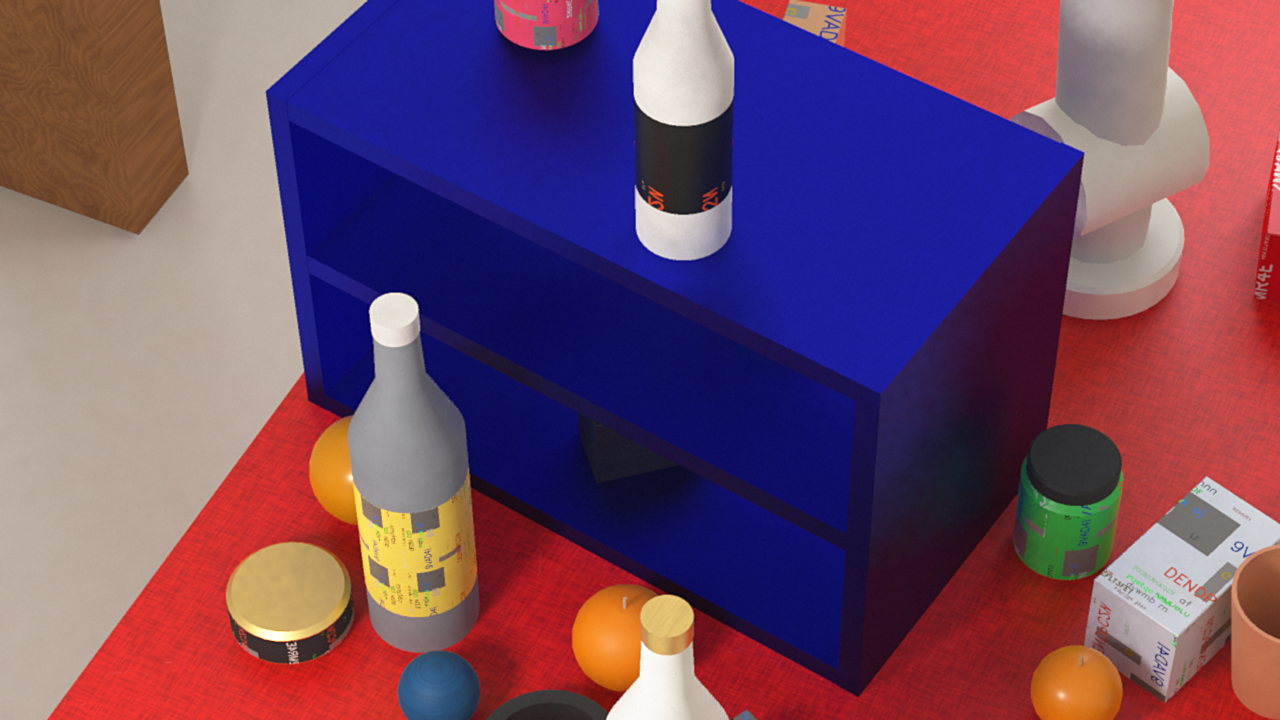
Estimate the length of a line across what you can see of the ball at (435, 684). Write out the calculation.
True span ≈ 5.3 cm
Edge pixels: (398, 684), (479, 684)
Apparent span = 479 - 398 = 81 px
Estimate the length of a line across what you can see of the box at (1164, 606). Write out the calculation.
True span ≈ 14.1 cm
Edge pixels: (1111, 660), (1259, 512)
Apparent span = sqrt((1259 - 1111)^2 + (660 - 512)^2) = 209 px
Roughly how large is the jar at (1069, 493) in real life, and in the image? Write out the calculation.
True span ≈ 10.9 cm
Edge pixels: (1059, 578), (1078, 424)
Apparent span = sqrt((1078 - 1059)^2 + (578 - 424)^2) = 155 px
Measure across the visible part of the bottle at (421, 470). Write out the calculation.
True span ≈ 7.5 cm
Edge pixels: (353, 479), (468, 465)
Apparent span = sqrt((468 - 353)^2 + (479 - 465)^2) = 116 px
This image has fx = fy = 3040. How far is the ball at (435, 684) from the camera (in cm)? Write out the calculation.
Distance from the camera = focal length * true span / apparent span = 3040 * 5.3 / 81 = 198.9 cm
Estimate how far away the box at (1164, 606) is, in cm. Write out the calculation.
Distance from the camera = focal length * true span / apparent span = 3040 * 14.1 / 209 = 205.1 cm
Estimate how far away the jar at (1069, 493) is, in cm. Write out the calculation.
Distance from the camera = focal length * true span / apparent span = 3040 * 10.9 / 155 = 213.8 cm
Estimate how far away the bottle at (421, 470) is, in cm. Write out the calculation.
Distance from the camera = focal length * true span / apparent span = 3040 * 7.5 / 116 = 196.6 cm
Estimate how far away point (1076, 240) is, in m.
2.251
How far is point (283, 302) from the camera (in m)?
3.194
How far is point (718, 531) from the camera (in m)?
2.117
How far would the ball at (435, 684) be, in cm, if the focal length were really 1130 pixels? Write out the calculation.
Distance from the camera = focal length * true span / apparent span = 1130 * 5.3 / 81 = 73.9 cm
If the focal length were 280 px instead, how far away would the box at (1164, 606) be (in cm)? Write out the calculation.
Distance from the camera = focal length * true span / apparent span = 280 * 14.1 / 209 = 18.9 cm
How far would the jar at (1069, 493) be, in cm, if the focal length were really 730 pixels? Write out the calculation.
Distance from the camera = focal length * true span / apparent span = 730 * 10.9 / 155 = 51.3 cm
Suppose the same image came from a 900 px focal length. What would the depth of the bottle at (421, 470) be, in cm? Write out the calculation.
Distance from the camera = focal length * true span / apparent span = 900 * 7.5 / 116 = 58.2 cm
